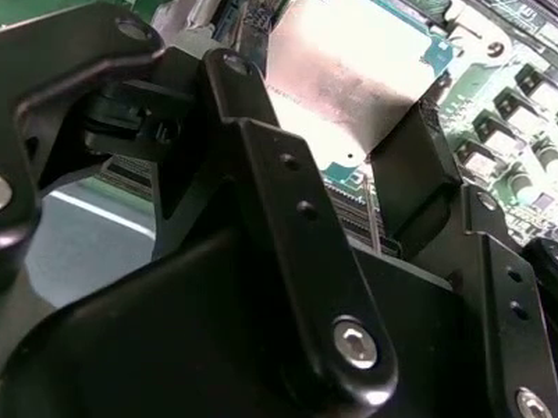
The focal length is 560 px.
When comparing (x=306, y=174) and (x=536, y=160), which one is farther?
(x=536, y=160)

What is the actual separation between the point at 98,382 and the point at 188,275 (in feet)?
0.07

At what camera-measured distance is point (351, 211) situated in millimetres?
215

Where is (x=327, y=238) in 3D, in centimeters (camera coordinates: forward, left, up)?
(8.2, -0.7, -0.4)

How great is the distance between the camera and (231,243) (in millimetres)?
83

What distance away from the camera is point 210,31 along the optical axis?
16.1cm

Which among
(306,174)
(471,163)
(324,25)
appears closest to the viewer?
(306,174)

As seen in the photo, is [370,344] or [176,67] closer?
[370,344]

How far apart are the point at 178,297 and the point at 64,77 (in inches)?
1.65

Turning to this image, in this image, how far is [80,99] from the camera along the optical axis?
0.10 metres

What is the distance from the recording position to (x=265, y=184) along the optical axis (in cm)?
8.5

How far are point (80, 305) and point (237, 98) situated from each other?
0.06 m

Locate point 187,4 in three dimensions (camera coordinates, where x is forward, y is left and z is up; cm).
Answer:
(15.5, 2.6, 5.8)

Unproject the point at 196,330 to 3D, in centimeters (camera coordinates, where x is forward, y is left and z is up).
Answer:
(6.8, 1.0, -1.5)

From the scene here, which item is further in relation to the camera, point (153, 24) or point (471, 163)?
point (471, 163)

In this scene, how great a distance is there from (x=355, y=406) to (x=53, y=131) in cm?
6.4

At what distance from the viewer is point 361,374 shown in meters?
0.07

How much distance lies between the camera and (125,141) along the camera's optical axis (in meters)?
0.11

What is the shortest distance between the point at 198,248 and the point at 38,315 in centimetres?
2.2

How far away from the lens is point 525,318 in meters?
0.09

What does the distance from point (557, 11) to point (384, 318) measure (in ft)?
0.40

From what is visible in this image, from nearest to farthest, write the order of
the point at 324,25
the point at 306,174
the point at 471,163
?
the point at 306,174, the point at 324,25, the point at 471,163

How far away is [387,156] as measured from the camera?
0.16m
